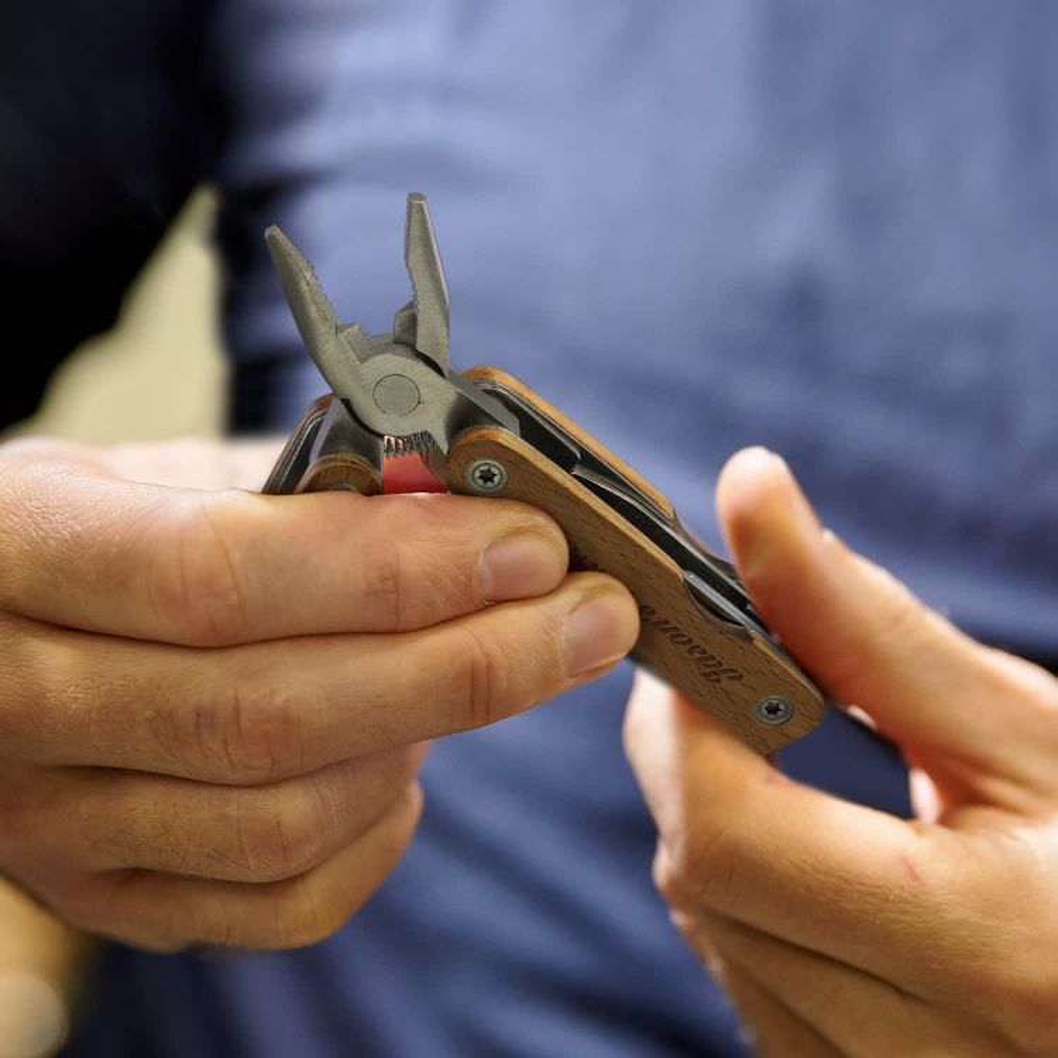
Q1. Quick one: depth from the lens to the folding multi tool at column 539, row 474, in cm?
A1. Roughly 25.4 centimetres

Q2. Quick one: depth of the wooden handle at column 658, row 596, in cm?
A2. Roughly 26.9 centimetres

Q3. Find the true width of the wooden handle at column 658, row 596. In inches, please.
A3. Roughly 0.6 inches

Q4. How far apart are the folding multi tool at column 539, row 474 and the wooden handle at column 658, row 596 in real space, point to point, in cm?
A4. Roughly 2.9 centimetres

